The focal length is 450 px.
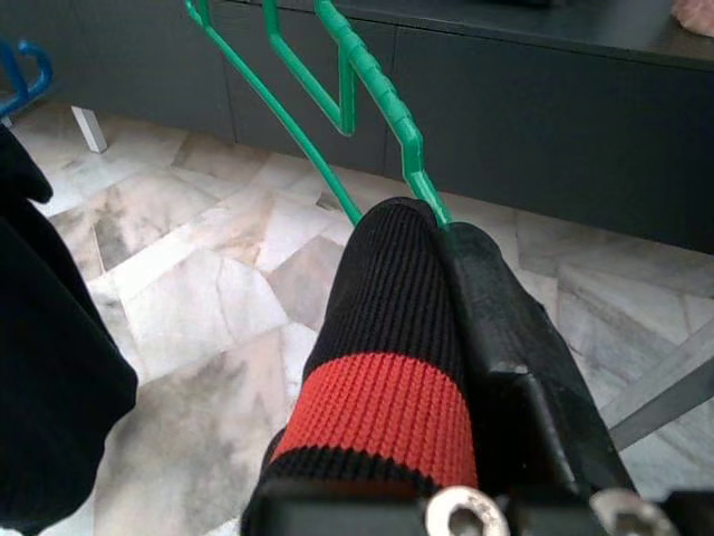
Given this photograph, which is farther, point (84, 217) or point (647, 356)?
point (84, 217)

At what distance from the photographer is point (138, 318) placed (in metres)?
0.987

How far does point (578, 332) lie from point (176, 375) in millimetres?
852

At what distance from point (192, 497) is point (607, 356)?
84.4 cm

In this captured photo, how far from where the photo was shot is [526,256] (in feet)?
3.774

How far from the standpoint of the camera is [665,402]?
0.274 m

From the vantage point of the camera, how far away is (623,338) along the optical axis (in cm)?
97.3

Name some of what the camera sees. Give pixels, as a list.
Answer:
- red band (385, 369)

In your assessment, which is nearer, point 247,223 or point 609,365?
point 609,365

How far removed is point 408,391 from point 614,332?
1.085 metres

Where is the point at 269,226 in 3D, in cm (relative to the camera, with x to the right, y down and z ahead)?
(-23.4, -10.9, 120.9)

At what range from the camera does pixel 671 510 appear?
70 mm

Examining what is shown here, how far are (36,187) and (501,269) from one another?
62.6 centimetres

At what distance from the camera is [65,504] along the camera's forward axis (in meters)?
0.623

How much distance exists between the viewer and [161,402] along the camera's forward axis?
0.858 meters

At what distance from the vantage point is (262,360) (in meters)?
0.923

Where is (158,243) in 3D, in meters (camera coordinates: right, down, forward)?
(-0.505, -0.058, 1.149)

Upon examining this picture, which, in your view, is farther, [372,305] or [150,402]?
[150,402]
